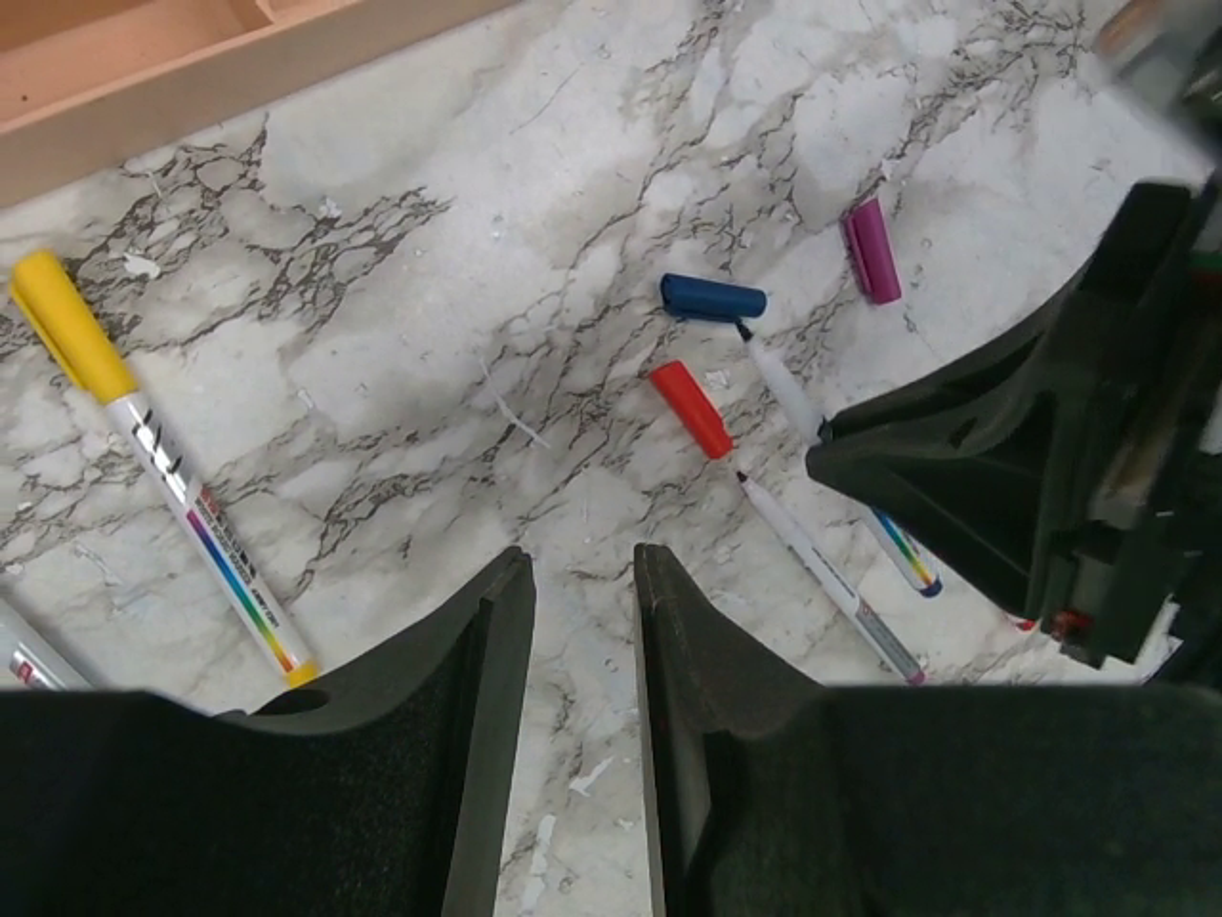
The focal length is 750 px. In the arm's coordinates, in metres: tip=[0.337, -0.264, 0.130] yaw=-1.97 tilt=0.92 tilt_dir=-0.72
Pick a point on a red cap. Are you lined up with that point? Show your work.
Red cap: pixel (673, 381)
Going straight down, the gripper lands at: (466, 519)
Error right in the image ≈ 0.072 m
Error up in the image ≈ 0.048 m
Image right, in the arm's axes = (cos(yaw), sin(yaw)) = (cos(-1.97), sin(-1.97)) = (-0.389, -0.921)
Image up, in the arm's axes = (-sin(yaw), cos(yaw)) = (0.921, -0.389)
Move = error right × image right + error up × image up = 0.072 × (-0.389, -0.921) + 0.048 × (0.921, -0.389) = (0.016, -0.085) m
Target = tip + move = (0.337, -0.264) + (0.016, -0.085) = (0.353, -0.349) m
Distance to move = √(0.016² + (-0.085)²) = 0.086 m
Lined up (within 0.02 m)? 0.086 ≥ 0.02, so no
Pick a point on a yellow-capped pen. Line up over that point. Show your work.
Yellow-capped pen: pixel (44, 295)
Going straight down, the gripper lands at: (466, 519)
Error right in the image ≈ -0.114 m
Error up in the image ≈ 0.065 m
Image right, in the arm's axes = (cos(yaw), sin(yaw)) = (cos(-1.97), sin(-1.97)) = (-0.389, -0.921)
Image up, in the arm's axes = (-sin(yaw), cos(yaw)) = (0.921, -0.389)
Move = error right × image right + error up × image up = -0.114 × (-0.389, -0.921) + 0.065 × (0.921, -0.389) = (0.104, 0.080) m
Target = tip + move = (0.337, -0.264) + (0.104, 0.080) = (0.441, -0.184) m
Distance to move = √(0.104² + 0.080²) = 0.131 m
Lined up to begin with (within 0.02 m)? 0.131 ≥ 0.02, so no
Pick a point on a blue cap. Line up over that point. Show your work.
Blue cap: pixel (690, 297)
Going straight down, the gripper lands at: (466, 519)
Error right in the image ≈ 0.078 m
Error up in the image ≈ 0.077 m
Image right, in the arm's axes = (cos(yaw), sin(yaw)) = (cos(-1.97), sin(-1.97)) = (-0.389, -0.921)
Image up, in the arm's axes = (-sin(yaw), cos(yaw)) = (0.921, -0.389)
Move = error right × image right + error up × image up = 0.078 × (-0.389, -0.921) + 0.077 × (0.921, -0.389) = (0.041, -0.102) m
Target = tip + move = (0.337, -0.264) + (0.041, -0.102) = (0.378, -0.366) m
Distance to move = √(0.041² + (-0.102)²) = 0.110 m
Lined up to begin with (within 0.02 m)? 0.110 ≥ 0.02, so no
